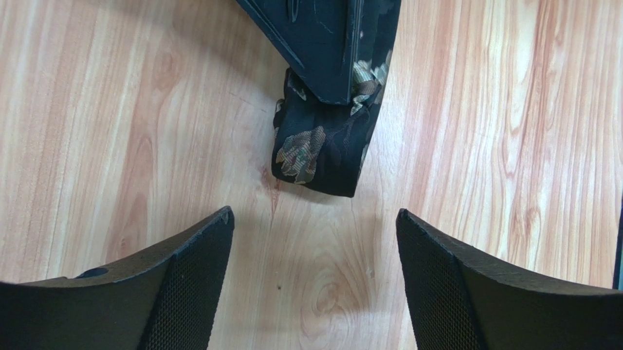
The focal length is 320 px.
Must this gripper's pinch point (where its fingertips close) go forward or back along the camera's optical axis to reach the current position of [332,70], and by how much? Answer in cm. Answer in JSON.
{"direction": "back", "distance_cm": 3.2}

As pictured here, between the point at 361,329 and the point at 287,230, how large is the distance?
0.064 meters

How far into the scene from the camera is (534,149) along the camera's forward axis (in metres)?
0.177

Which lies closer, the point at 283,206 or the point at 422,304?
the point at 422,304

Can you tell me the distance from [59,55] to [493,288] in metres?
0.195

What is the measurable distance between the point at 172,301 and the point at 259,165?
0.081 metres

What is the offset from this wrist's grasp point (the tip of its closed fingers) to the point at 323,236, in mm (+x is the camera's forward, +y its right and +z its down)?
(11, 5, 11)

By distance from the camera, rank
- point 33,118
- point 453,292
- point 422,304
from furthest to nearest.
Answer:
point 33,118 > point 422,304 > point 453,292

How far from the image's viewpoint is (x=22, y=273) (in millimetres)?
142

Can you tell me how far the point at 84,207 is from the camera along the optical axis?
5.75 inches

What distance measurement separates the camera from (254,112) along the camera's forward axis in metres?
0.158

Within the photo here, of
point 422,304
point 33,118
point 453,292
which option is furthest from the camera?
point 33,118

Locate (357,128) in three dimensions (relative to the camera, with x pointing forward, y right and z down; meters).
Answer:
(0.129, 0.017, -0.020)

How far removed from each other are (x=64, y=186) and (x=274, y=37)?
120 mm

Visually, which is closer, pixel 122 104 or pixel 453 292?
pixel 453 292

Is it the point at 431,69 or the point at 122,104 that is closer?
the point at 122,104

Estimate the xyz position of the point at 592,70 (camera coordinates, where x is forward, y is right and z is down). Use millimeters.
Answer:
(184, 163, -64)

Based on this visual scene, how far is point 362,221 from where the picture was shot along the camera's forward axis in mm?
163

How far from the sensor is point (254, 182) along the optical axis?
6.16 inches

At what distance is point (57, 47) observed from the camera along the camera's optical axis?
0.481 feet

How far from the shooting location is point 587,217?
0.592 ft

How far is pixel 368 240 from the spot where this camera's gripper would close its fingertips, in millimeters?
34

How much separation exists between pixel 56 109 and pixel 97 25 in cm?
4.4

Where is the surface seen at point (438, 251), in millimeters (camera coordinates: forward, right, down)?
(100, 39, 23)

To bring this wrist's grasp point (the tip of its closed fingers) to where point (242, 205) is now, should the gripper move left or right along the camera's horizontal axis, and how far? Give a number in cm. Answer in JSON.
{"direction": "left", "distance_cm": 3.5}

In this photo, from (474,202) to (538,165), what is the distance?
4.5 centimetres

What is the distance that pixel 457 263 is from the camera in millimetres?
88
